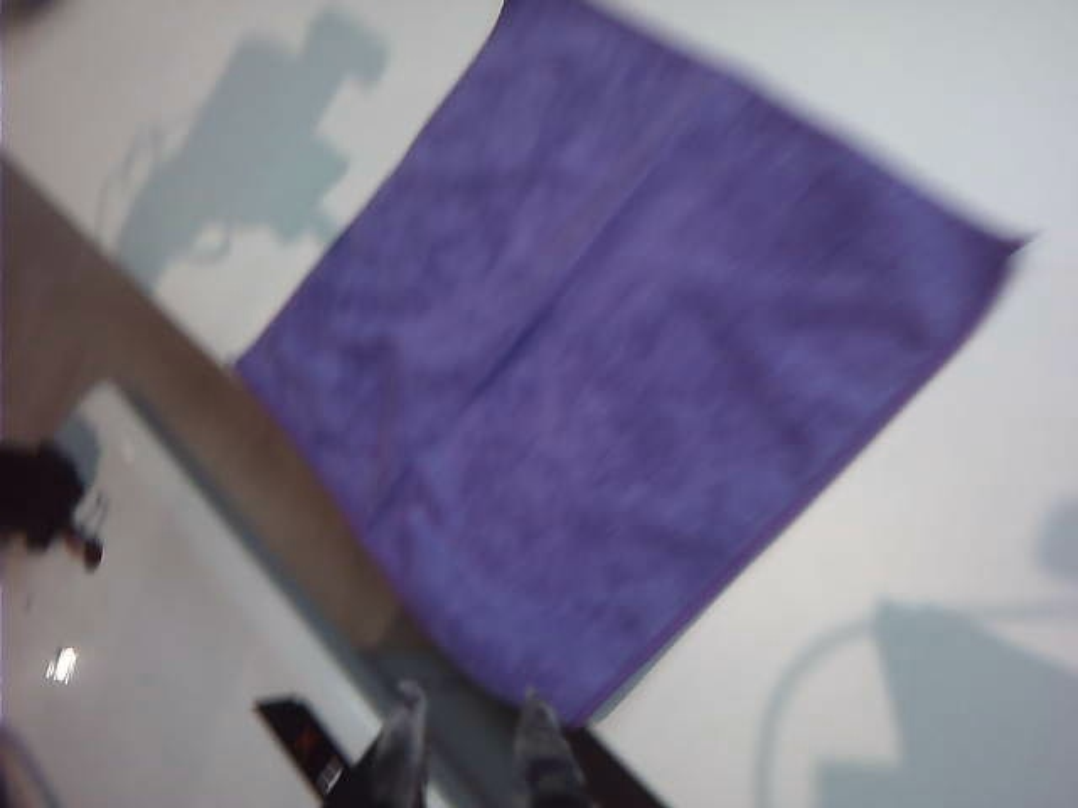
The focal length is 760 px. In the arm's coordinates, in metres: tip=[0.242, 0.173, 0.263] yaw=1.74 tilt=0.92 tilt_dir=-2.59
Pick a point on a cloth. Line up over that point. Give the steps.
Cloth: at (624, 372)
Going straight down, the gripper lands at: (795, 652)
Gap right in the image ≈ -0.068 m
Gap up in the image ≈ 0.120 m
Image right, in the arm's axes = (cos(yaw), sin(yaw)) = (cos(1.74), sin(1.74)) = (-0.168, 0.986)
Image up, in the arm's axes = (-sin(yaw), cos(yaw)) = (-0.986, -0.168)
Move = gap right * image right + gap up * image up = -0.068 * (-0.168, 0.986) + 0.120 * (-0.986, -0.168) = (-0.107, -0.087) m
Target = tip + move = (0.242, 0.173) + (-0.107, -0.087) = (0.135, 0.086) m
Distance to move = sqrt((-0.107)^2 + (-0.087)^2) = 0.138 m
Lined up before the move (within 0.02 m)? 0.138 >= 0.02, so no
